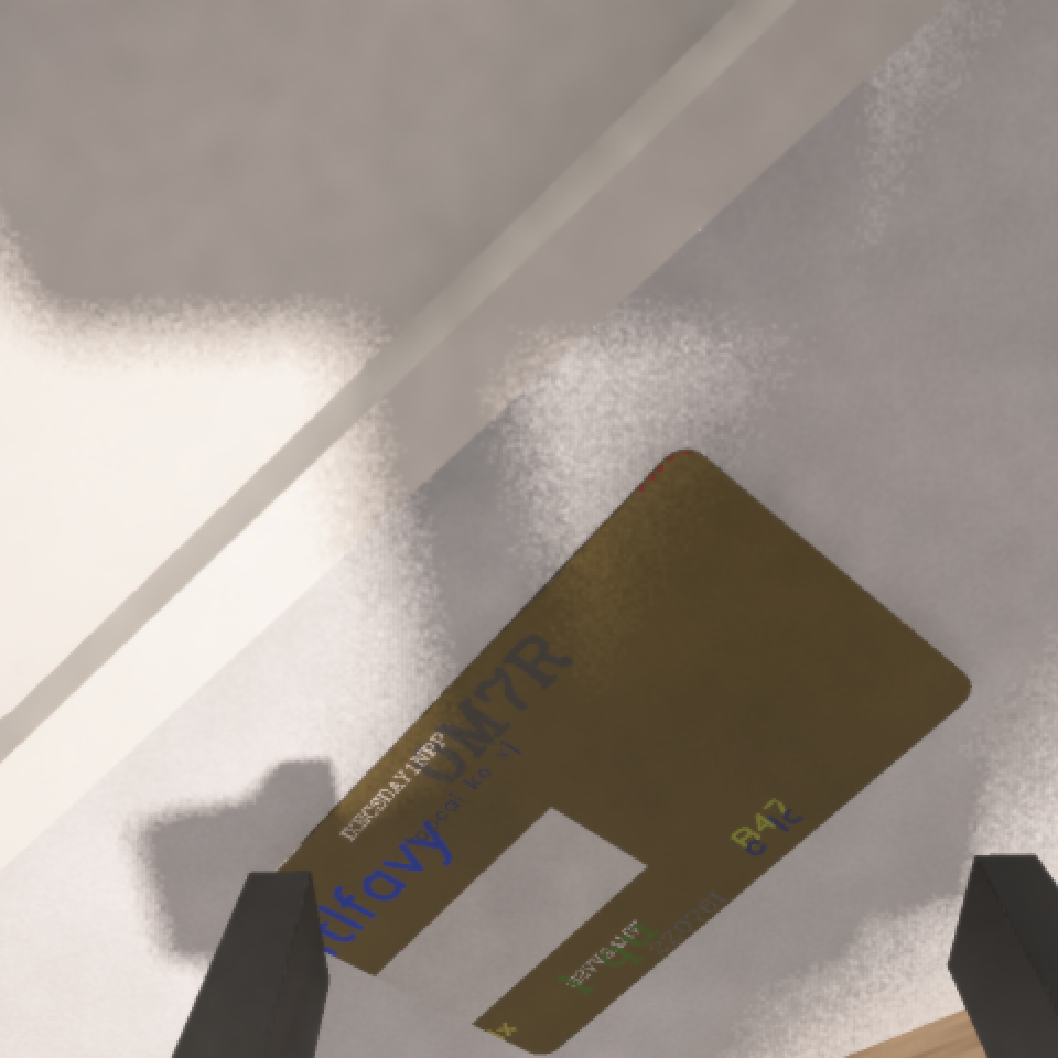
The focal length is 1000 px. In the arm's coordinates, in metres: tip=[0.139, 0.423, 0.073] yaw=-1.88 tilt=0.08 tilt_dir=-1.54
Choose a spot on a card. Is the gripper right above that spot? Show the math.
Card: pixel (620, 761)
Going straight down, the gripper lands at: (607, 767)
Error right in the picture ≈ 0.001 m
Error up in the picture ≈ 0.000 m
Picture right, in the arm's axes = (cos(yaw), sin(yaw)) = (cos(-1.88), sin(-1.88)) = (-0.304, -0.953)
Picture up, in the arm's axes = (-sin(yaw), cos(yaw)) = (0.953, -0.304)
Move = error right · picture right + error up · picture up = 0.001 · (-0.304, -0.953) + 0.000 · (0.953, -0.304) = (0.000, -0.001) m
New position = tip + move = (0.139, 0.423) + (0.000, -0.001) = (0.139, 0.422) m
Length of the move = √(0.000² + (-0.001)²) = 0.001 m
Lined up (within 0.02 m)? 0.001 < 0.02, so yes
